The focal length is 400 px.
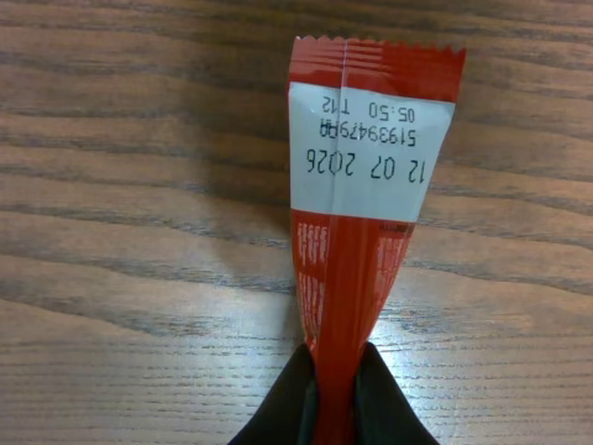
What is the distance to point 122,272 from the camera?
0.428ft

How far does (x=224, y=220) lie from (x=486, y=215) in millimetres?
82

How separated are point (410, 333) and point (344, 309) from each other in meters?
0.066

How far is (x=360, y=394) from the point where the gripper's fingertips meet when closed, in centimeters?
2.7

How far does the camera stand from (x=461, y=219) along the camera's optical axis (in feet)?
0.400

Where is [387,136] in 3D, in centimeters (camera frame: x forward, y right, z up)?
(7.3, 1.7, 1.6)

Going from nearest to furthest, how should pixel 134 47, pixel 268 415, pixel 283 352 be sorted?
pixel 268 415
pixel 134 47
pixel 283 352

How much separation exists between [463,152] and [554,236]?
4.2cm

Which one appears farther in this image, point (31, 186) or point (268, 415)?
point (31, 186)

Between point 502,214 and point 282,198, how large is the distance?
0.069 meters

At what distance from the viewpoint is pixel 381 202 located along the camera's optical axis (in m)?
0.074

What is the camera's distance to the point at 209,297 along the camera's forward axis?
0.131 metres

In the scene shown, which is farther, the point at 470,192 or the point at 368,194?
the point at 470,192

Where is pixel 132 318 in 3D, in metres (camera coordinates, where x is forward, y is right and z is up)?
(0.134, -0.052, -0.031)

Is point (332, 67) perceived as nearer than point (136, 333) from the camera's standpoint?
Yes

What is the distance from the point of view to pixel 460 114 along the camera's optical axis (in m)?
0.115

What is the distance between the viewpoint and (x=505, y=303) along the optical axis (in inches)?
5.03

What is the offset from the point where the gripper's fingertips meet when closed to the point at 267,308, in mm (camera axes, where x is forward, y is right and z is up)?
(37, -17, 6)

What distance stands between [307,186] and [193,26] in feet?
0.218

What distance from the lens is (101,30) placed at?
4.50 inches

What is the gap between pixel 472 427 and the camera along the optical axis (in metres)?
0.139

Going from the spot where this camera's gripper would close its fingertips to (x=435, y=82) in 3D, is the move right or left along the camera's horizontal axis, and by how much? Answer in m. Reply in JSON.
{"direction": "right", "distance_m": 0.018}

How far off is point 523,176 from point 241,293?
9.6 centimetres

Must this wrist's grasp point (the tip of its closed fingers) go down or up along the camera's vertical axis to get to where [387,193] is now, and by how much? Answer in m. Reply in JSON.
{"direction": "up", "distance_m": 0.039}

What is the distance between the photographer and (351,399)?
77 mm

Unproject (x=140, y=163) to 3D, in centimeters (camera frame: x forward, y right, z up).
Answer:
(12.2, -4.6, 1.7)

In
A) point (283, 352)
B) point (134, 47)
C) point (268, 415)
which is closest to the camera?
point (268, 415)
